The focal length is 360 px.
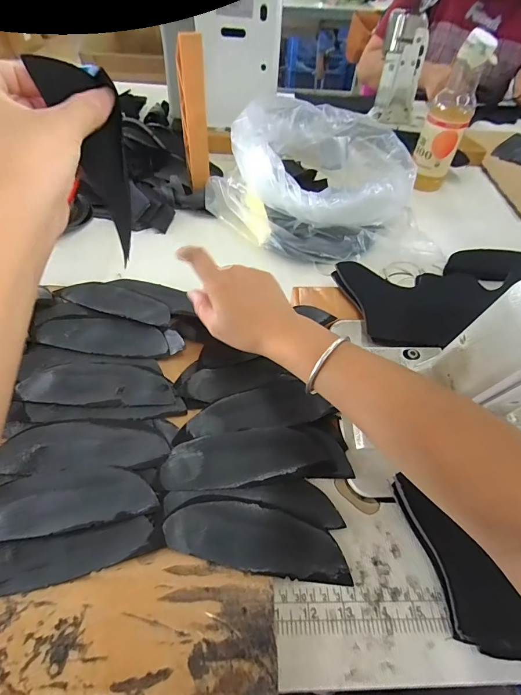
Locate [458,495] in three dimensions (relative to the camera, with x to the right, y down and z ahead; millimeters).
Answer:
(117, 88, 215)

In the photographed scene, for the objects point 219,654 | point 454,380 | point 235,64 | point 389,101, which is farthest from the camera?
point 389,101

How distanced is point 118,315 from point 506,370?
35.7 cm

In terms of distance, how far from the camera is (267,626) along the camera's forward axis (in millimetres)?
247

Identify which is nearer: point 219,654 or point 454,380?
point 219,654

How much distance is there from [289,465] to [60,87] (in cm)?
32.1

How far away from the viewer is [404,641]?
25.2 centimetres

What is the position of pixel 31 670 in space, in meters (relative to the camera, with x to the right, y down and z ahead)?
(-0.144, 0.203, 0.228)

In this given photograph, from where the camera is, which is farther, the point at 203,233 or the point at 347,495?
the point at 203,233

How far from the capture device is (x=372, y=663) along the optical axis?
243 millimetres

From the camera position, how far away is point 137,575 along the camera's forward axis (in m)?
0.261

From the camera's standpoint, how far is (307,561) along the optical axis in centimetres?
27.5

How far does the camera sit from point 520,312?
234 millimetres

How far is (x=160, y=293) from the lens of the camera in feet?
1.403

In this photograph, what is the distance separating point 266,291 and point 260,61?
53.8 centimetres

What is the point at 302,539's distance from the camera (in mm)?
284

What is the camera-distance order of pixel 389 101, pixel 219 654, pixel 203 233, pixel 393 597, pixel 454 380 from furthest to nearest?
pixel 389 101, pixel 203 233, pixel 454 380, pixel 393 597, pixel 219 654

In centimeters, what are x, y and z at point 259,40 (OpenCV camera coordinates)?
(-0.2, -51.1, 60.8)

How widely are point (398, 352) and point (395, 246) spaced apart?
200 mm

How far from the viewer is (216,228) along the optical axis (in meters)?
0.517

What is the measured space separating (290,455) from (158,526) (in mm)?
118

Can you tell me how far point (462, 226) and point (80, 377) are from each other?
1.974 ft

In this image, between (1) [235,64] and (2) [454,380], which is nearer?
(2) [454,380]
